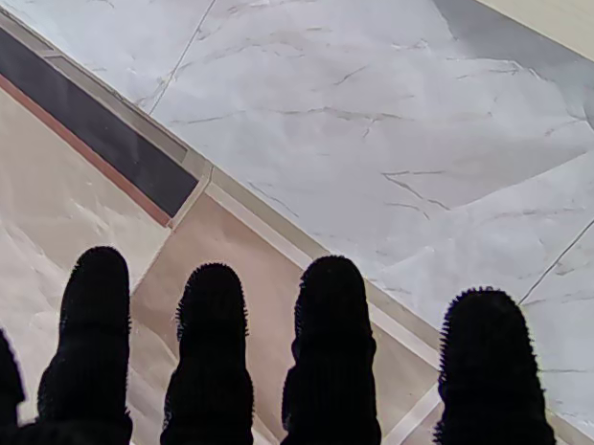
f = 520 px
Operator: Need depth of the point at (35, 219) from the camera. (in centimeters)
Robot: The camera depth at the point at (35, 219) is 66.2 cm.
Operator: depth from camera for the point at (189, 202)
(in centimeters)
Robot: The depth of the point at (189, 202) is 61.1 cm.
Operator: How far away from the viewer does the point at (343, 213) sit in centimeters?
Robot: From the viewpoint of this photo, the point at (343, 213) is 57.8 cm away.
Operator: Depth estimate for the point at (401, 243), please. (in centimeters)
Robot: Seen from the camera, the point at (401, 243) lies at a depth of 56.6 cm.
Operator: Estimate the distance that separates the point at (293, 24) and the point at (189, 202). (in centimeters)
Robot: The distance from the point at (293, 24) to the point at (189, 202) is 23.1 cm.
